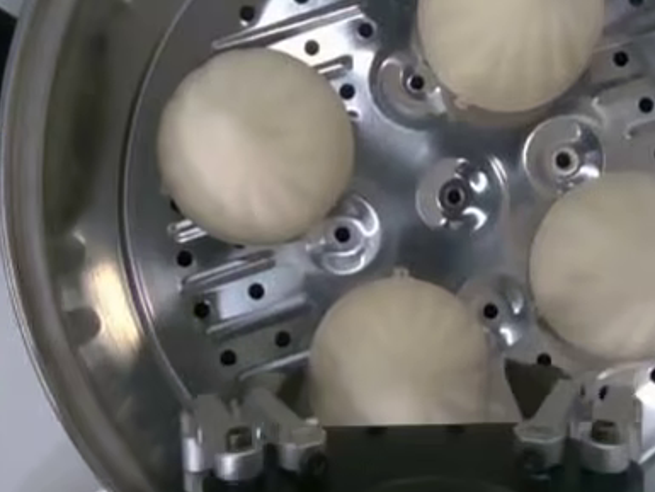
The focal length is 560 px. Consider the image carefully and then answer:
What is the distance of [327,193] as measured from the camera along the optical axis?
216 millimetres

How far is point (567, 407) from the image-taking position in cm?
16.0

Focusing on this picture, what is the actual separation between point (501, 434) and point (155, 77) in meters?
0.20

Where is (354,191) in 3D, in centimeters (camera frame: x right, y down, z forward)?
(1.2, -2.3, 24.3)

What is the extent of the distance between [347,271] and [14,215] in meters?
0.12

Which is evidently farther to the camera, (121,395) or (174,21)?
(174,21)

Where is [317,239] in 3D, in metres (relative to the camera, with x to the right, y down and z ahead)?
(-0.004, -0.003, 0.243)

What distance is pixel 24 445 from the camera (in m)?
0.41

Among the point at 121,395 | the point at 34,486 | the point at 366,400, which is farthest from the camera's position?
the point at 34,486

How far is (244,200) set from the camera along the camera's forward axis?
0.686 ft

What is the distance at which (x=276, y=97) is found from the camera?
207 millimetres

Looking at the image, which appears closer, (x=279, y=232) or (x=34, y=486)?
(x=279, y=232)

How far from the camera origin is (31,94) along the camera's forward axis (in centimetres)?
18.4

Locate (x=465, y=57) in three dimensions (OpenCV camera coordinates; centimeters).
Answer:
(5.1, -7.0, 20.4)

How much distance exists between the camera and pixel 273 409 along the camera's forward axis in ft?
0.55

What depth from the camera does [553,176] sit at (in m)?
0.23

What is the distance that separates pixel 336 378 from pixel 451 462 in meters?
0.09

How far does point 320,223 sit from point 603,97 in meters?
0.14

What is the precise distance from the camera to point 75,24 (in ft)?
0.63

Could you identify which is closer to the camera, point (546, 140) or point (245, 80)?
point (245, 80)

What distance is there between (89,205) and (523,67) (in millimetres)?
172

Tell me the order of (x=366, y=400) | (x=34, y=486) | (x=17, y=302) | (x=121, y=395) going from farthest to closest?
1. (x=34, y=486)
2. (x=366, y=400)
3. (x=121, y=395)
4. (x=17, y=302)

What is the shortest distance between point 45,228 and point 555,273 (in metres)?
0.18
